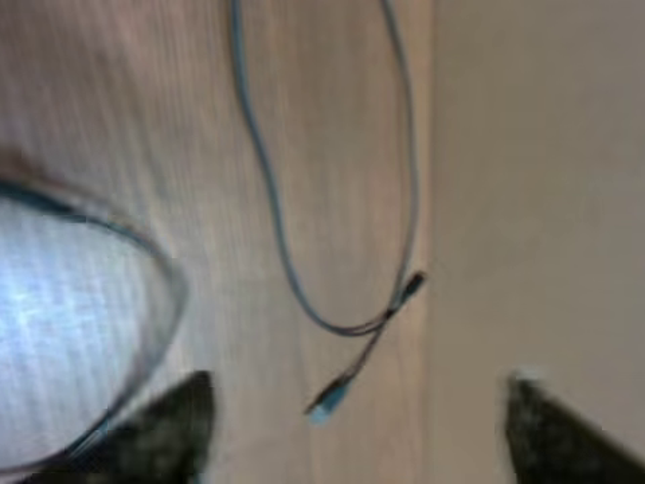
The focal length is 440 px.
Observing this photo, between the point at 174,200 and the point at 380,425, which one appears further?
the point at 380,425

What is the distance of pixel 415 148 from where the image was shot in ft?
1.320

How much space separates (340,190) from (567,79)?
19.0 cm

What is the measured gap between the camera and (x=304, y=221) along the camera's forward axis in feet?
1.094

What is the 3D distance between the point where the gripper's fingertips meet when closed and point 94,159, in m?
0.205

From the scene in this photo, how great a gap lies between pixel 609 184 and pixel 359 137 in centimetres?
19.3

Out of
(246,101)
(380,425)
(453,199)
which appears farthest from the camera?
(380,425)

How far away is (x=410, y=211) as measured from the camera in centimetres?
41.5

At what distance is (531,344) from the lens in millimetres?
378

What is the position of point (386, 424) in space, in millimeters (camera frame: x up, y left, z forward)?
(-190, -67, 450)

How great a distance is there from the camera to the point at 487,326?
0.410 metres

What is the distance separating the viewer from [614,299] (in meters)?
0.315

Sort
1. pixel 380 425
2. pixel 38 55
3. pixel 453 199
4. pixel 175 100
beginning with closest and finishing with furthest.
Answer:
pixel 38 55 → pixel 175 100 → pixel 453 199 → pixel 380 425

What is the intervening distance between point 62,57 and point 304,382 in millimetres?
271

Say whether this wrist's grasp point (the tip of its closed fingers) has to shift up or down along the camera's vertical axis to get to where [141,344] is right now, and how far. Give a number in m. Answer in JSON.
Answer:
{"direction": "down", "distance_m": 0.027}

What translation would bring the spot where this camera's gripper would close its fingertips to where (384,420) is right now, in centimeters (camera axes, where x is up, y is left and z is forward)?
(-15.1, -5.6, 35.2)

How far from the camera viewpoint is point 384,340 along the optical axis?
16.65 inches

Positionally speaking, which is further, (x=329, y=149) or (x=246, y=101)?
(x=329, y=149)

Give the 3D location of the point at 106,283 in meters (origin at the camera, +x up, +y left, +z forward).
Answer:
(-0.023, 0.118, 0.252)

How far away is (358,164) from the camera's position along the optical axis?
1.177ft

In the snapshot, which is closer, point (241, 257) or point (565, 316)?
point (241, 257)

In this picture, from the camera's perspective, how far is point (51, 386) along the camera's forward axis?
0.243m

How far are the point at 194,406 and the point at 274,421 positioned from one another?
28.7cm

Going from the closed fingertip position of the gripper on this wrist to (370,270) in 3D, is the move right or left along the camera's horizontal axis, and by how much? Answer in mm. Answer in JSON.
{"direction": "right", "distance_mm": 35}

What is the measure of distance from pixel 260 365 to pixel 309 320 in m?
0.052

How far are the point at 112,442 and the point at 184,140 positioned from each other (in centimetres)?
22.4

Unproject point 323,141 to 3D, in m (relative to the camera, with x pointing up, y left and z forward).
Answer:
(0.076, -0.001, 0.332)
